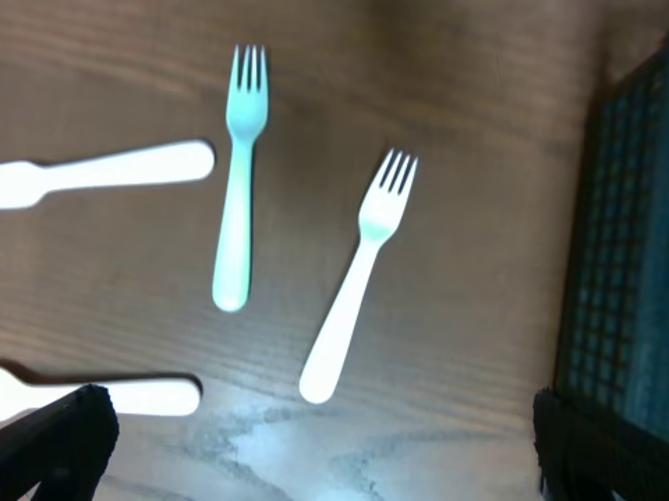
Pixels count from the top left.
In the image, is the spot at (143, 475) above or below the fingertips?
Below.
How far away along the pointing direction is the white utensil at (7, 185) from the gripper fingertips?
Around 0.199 metres.
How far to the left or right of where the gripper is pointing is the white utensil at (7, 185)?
0.196 metres left.
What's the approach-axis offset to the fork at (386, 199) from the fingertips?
Around 0.197 metres.
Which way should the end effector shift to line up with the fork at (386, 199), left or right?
Right.
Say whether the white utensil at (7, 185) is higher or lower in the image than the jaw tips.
Higher.
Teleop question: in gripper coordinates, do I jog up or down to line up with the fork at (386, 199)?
Down.
